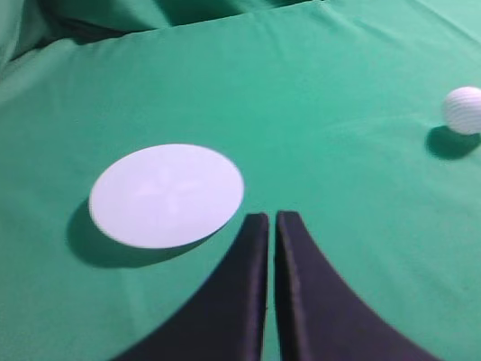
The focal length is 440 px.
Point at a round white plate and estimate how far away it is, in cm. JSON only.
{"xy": [166, 194], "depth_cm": 35.0}
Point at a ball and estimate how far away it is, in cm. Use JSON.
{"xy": [468, 109], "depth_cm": 35.5}
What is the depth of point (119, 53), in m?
0.625
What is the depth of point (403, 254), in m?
0.285
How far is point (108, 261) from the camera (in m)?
0.311
